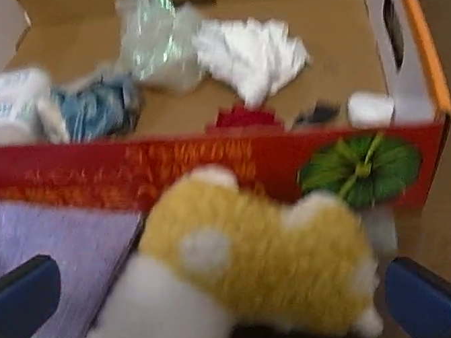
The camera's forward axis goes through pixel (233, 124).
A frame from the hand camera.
- so where's the white tissue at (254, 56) relative to the camera? x, y, z please, in meters, axes x right, y down, z forward.
= [0.019, -0.052, 0.304]
